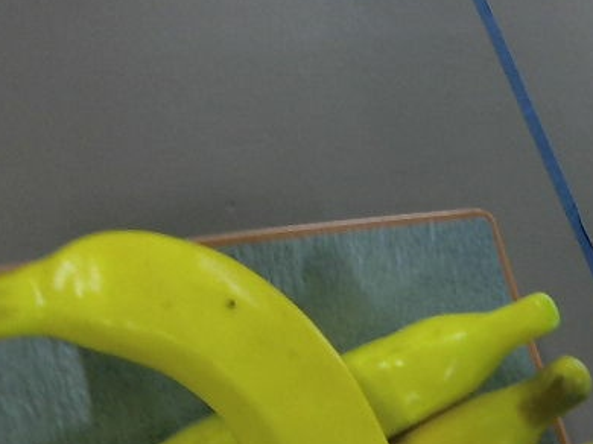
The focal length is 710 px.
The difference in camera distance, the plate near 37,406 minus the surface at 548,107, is -7.8 inches.
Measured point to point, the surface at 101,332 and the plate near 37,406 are 1.6 inches apart.
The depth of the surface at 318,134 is 14.2 inches.
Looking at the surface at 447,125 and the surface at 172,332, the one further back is the surface at 447,125.
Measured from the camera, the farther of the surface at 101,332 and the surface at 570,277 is the surface at 570,277.
